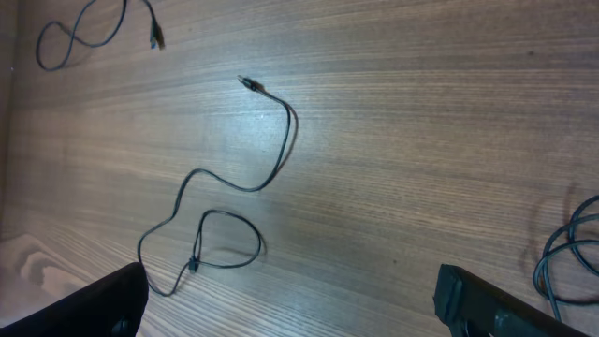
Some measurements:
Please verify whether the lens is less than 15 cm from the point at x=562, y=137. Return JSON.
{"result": false}
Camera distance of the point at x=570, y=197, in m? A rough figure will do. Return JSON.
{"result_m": 0.24}
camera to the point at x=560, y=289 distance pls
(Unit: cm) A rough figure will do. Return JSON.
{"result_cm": 24}
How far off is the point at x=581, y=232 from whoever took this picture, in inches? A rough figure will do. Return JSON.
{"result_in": 9}
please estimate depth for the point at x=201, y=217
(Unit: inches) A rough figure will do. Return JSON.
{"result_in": 17}
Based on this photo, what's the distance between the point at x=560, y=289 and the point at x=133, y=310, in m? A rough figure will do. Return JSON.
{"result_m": 0.31}
